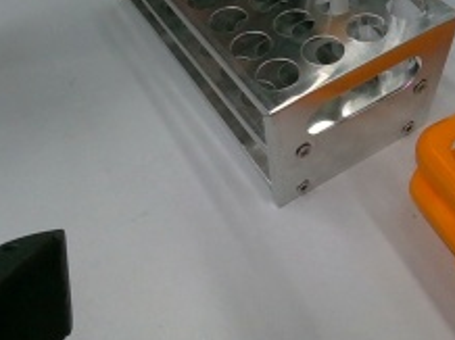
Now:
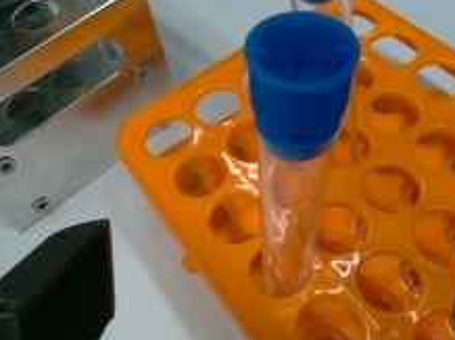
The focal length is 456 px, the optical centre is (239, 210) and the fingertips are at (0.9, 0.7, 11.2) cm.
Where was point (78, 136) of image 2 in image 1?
[355, 134]
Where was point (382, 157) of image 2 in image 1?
out of view
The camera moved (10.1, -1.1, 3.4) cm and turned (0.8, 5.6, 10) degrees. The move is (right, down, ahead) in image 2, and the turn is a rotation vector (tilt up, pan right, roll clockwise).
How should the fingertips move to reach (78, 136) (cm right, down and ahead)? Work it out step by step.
Match in image 1: (355, 134)
Lens distortion: small
Without the rotation = (355, 134) rotated by (-0.8, -5.6, -10) degrees = (295, 127)
Disparity in x = 295 - 78 = 217 px
Pixels from centre = 295 - 239 = 56 px
Depth = (focal length × move right - pixels from centre × move ahead) / disparity = (456 × 10.1 - 56 × 3.4) / 217 = (4605.6 - 190.4) / 217 = 4415.2 / 217 = 20.3 cm
Right of the camera = (x - centre x) × depth / focal length = (78 - 239) × 20.3 / 456 = -7.2 cm
Down from the camera = (y - centre y) × depth / focal length = (136 - 210) × 20.3 / 456 = -3.3 cm
From the fingertips = (right, down, depth) - fingertips = (-7.2, -3.3, 20.3) - (0.9, 0.7, 11.2) = (-8.1, -4.0, 9.1) cm
Between the fingers? no
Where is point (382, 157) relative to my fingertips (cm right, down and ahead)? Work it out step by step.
Match in image 1: out of view, so can't triangulate
Depth ≈ 15.0 cm
Right of the camera = (x - centre x) × depth / focal length = (382 - 239) × 15.0 / 456 = 4.7 cm
Down from the camera = (y - centre y) × depth / focal length = (157 - 210) × 15.0 / 456 = -1.7 cm
From the fingertips = (right, down, depth) - fingertips = (4.7, -1.7, 15.0) - (0.9, 0.7, 11.2) = (3.8, -2.4, 3.8) cm
Between the fingers? no
